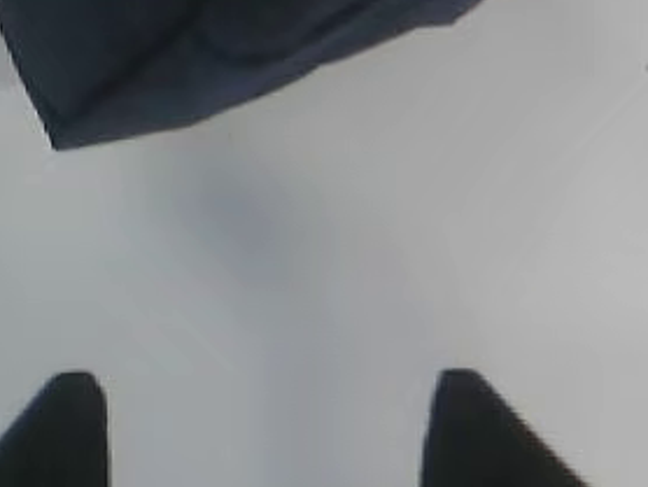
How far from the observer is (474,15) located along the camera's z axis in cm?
35.7

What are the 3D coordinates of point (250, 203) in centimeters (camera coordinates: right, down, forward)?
(-2.2, -1.2, 34.3)

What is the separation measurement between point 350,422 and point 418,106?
0.323 feet

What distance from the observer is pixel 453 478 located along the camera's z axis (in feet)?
0.36

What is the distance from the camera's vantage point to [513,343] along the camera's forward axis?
36.1cm

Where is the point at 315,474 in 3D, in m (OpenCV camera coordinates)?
(-0.003, 0.068, 0.348)

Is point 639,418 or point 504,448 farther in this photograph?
point 639,418

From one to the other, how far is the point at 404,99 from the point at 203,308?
89 millimetres

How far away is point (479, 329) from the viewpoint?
35.9 centimetres

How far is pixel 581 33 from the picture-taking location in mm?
365

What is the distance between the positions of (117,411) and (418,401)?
0.09 meters

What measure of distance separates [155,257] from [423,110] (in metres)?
0.09

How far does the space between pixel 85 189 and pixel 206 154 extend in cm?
3.7

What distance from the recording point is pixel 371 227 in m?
0.35

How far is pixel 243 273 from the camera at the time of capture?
34.3cm

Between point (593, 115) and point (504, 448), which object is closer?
point (504, 448)

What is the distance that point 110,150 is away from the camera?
1.093ft

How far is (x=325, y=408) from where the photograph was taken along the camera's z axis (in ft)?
1.14

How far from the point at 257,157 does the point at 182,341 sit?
0.193ft

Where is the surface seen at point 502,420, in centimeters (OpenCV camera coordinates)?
(1.6, 1.6, 10.8)
